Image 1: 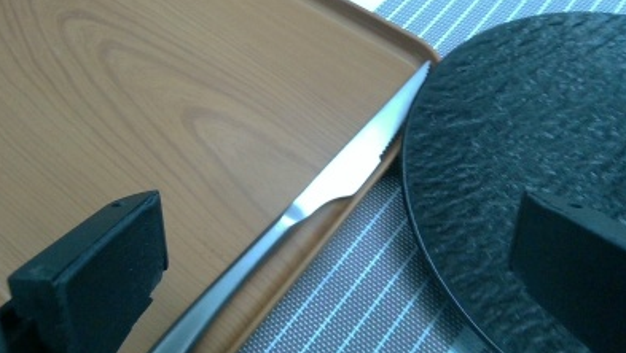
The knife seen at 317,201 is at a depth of eighteen centimetres.
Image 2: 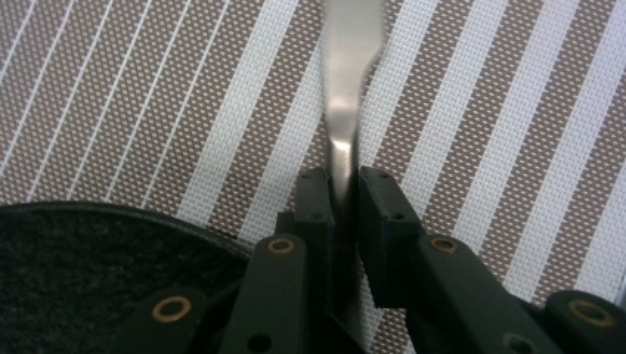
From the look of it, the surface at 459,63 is eleven centimetres from the camera.
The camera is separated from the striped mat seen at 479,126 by eleven centimetres.
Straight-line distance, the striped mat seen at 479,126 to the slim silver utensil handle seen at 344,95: five centimetres.
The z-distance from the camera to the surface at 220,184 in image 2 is eleven centimetres.
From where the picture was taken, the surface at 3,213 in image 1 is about nineteen centimetres away.
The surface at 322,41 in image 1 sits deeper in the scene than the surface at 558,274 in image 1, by fifteen centimetres.
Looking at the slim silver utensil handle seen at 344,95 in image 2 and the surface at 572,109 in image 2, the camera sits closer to the slim silver utensil handle seen at 344,95 in image 2.
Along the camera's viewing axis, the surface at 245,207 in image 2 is eleven centimetres out.
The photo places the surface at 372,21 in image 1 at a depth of twenty-three centimetres.
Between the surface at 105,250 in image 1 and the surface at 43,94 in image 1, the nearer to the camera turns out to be the surface at 105,250 in image 1.
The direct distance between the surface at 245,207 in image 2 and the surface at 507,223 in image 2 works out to nine centimetres.
